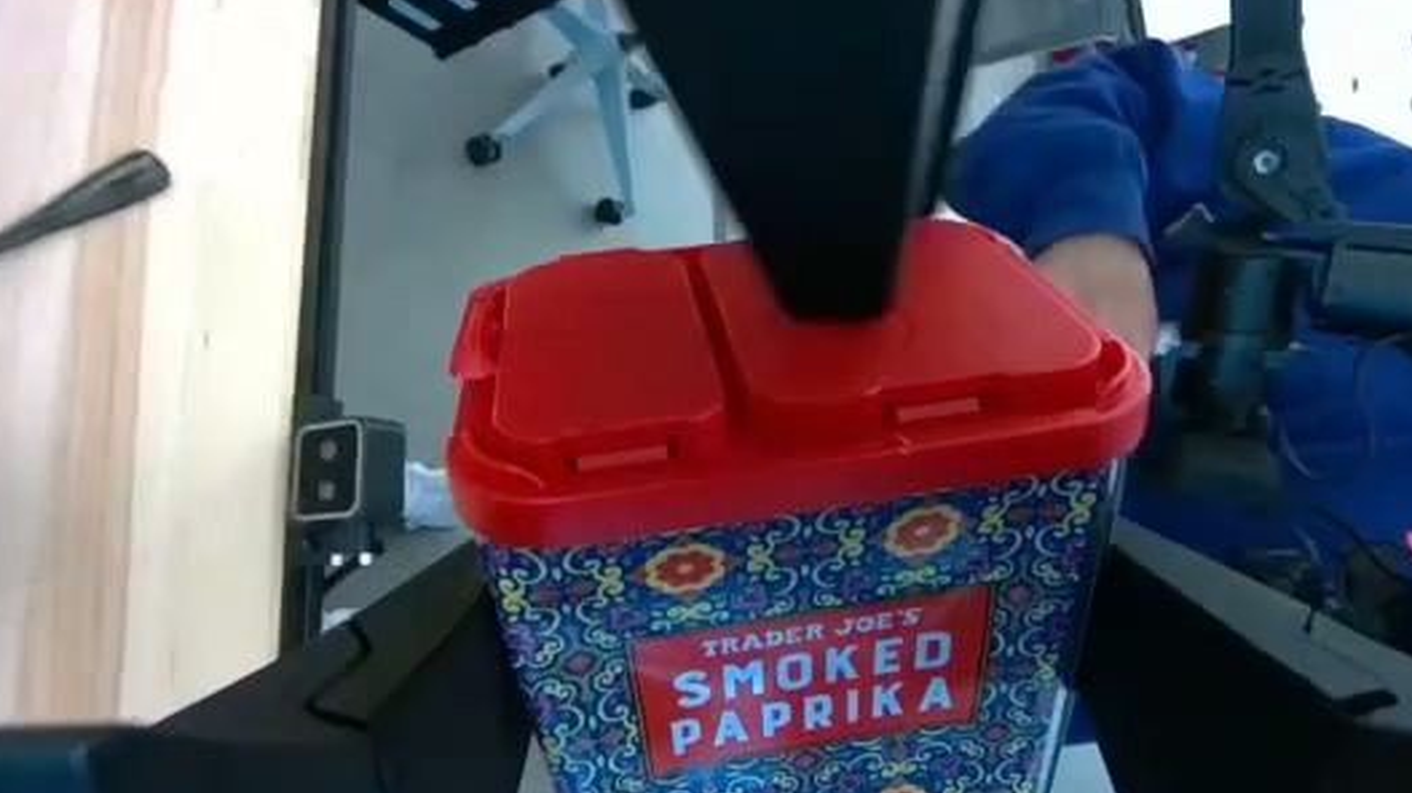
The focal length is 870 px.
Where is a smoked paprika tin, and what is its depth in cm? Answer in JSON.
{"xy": [783, 505], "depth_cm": 7.2}
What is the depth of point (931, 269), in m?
0.089
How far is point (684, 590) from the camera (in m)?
0.077
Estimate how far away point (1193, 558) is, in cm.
8.8
